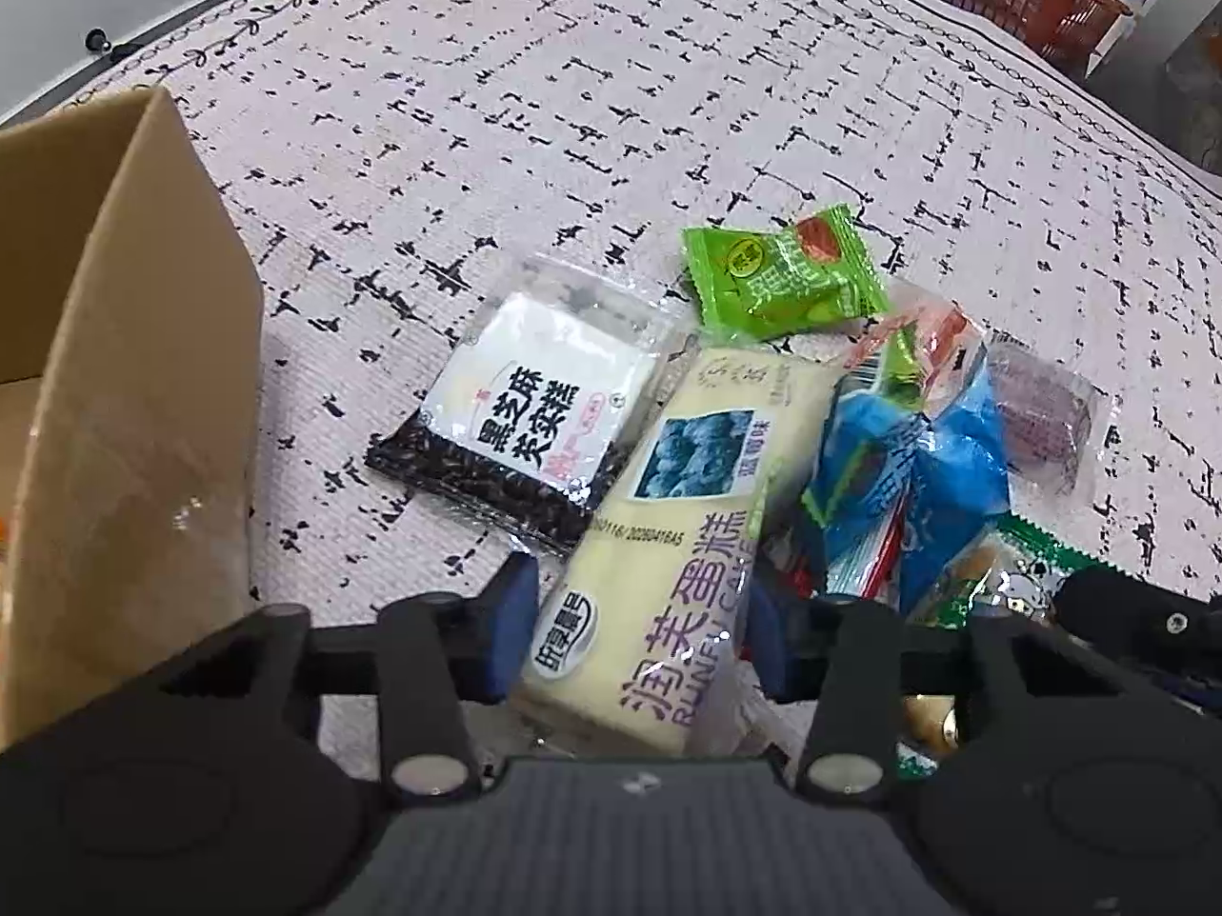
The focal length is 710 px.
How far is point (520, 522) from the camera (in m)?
0.18
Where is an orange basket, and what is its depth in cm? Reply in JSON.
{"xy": [1055, 14], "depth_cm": 40.3}
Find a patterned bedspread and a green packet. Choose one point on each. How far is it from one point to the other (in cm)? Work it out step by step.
Patterned bedspread: pixel (569, 74), depth ≈ 30.0 cm
Green packet: pixel (765, 285), depth ≈ 22.5 cm
Gap across the image ≈ 13.3 cm
Depth gap = 30.0 − 22.5 = 7.5 cm
Total distance = √(gap across the image² + depth gap²) = √(13.3² + 7.5²) = 15.3 cm
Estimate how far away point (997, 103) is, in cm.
35.7
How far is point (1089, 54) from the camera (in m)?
0.49
